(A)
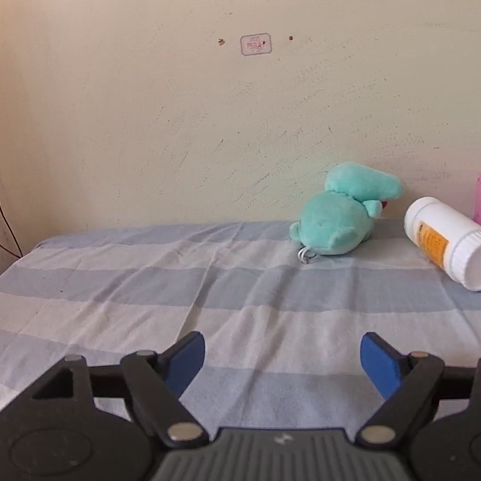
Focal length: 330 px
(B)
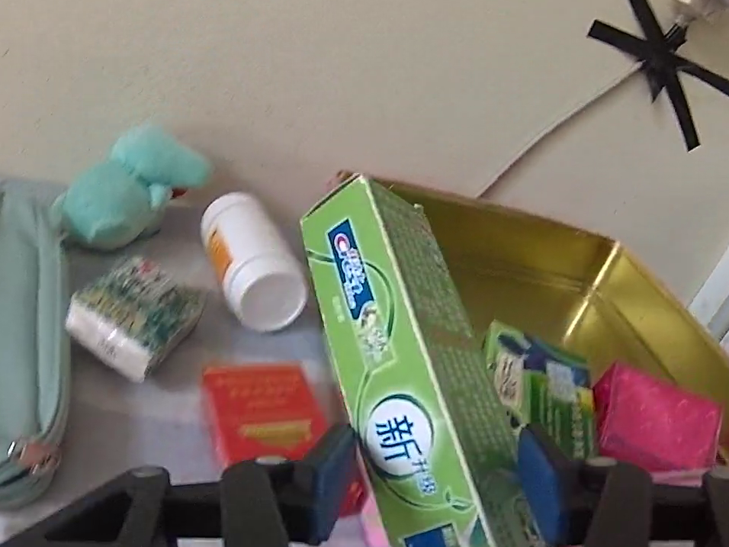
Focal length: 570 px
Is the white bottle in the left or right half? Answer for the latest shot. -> left
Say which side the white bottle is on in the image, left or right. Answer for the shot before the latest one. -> right
